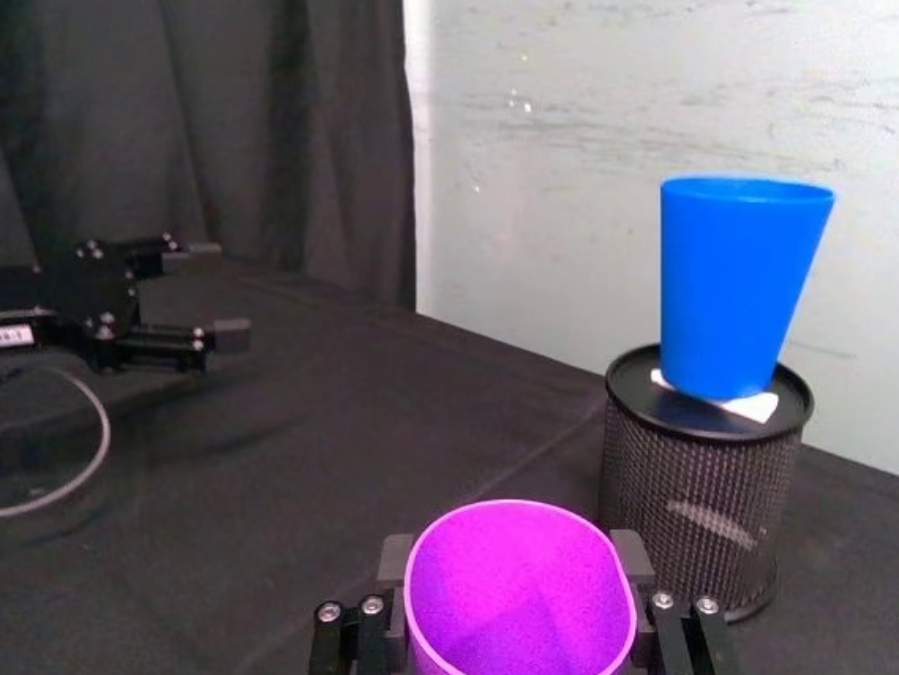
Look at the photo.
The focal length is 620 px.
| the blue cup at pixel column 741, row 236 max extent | 9.3 cm |
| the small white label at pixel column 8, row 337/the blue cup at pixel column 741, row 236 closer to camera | The blue cup |
